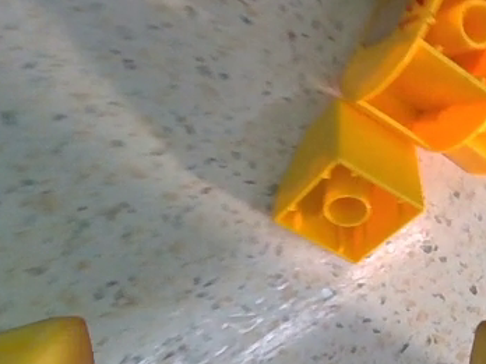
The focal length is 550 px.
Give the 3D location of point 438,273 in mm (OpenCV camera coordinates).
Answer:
(68, 32, 187)

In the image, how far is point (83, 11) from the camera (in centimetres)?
15.2

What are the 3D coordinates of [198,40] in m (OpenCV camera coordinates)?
(-0.013, -0.043, 0.161)

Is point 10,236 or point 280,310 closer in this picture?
point 10,236

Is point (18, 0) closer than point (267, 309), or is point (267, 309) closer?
point (18, 0)

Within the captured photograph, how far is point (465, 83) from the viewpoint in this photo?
5.52 inches

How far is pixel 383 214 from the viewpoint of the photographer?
0.513 feet

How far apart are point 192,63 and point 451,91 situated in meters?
0.075

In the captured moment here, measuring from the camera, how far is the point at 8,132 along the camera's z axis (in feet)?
0.484

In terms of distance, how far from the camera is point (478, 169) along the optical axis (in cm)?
18.1

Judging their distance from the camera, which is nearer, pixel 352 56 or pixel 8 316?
pixel 8 316

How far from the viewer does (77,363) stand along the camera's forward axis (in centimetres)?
9.1

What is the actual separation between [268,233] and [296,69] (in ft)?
0.172

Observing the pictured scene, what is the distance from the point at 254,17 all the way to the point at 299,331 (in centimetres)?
9.9

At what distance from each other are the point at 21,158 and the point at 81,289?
3.9 centimetres

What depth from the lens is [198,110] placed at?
0.530 feet

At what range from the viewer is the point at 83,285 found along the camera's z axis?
0.154 m
